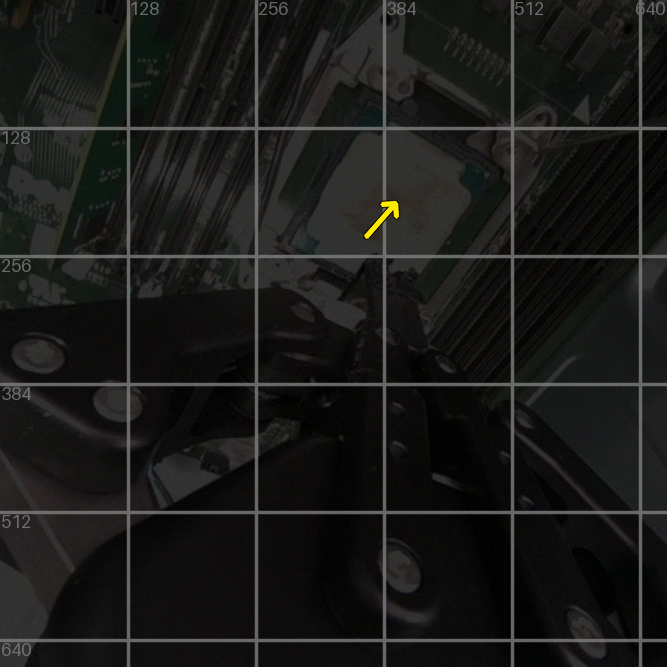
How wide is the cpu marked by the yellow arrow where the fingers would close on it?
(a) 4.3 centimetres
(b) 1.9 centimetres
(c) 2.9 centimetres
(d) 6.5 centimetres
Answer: a
